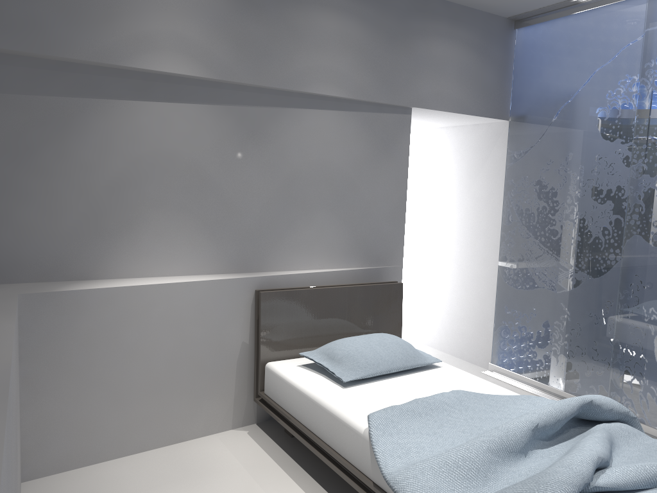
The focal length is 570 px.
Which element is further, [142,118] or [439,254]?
[439,254]

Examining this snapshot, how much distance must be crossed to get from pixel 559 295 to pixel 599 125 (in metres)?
1.19

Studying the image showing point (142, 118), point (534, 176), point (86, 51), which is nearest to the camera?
point (86, 51)

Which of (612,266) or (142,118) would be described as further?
(612,266)

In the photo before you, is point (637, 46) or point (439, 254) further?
point (439, 254)

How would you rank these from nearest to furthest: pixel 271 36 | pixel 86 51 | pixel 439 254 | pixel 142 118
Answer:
pixel 86 51, pixel 142 118, pixel 271 36, pixel 439 254

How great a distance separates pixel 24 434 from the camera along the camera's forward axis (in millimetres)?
2654

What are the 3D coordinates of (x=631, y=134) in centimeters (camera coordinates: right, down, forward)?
(189, -70, 355)

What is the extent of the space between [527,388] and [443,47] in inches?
101

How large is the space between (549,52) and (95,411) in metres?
3.73

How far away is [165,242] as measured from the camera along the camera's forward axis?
316cm

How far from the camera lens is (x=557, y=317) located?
159 inches

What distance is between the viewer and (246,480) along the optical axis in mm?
2777

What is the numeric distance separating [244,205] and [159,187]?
19.9 inches

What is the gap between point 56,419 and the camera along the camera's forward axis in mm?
2735

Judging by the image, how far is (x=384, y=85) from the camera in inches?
147

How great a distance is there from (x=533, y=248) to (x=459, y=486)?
2.67 metres

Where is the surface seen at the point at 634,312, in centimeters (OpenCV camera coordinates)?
(190, 41, 353)

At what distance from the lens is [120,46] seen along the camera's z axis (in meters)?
2.84

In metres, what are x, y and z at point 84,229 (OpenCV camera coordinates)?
(-1.26, -0.09, 2.94)

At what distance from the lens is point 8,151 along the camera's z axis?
273 centimetres

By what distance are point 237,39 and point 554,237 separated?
2536mm

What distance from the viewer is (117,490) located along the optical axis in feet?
8.66
